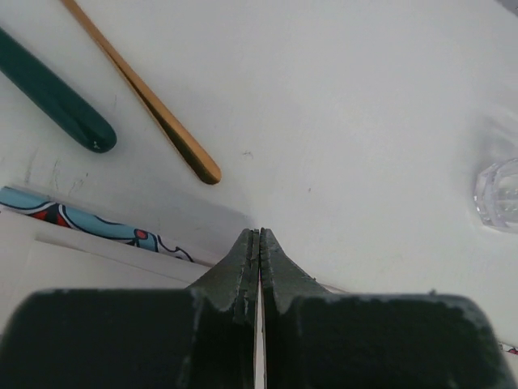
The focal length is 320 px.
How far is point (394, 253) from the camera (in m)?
0.189
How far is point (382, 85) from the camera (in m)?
0.192
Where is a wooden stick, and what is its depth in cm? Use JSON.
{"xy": [193, 153], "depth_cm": 15.6}
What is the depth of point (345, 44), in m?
0.186
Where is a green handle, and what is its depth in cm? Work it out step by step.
Position in the image: (57, 99)
Endpoints: (39, 106), (62, 81)
Size in pixels = sqrt((62 - 39)^2 + (106 - 81)^2) = 34 px
Real size ≈ 1.4 cm
Depth = focal length * real size / size in pixels = 320 * 1.4 / 34 = 13.2 cm
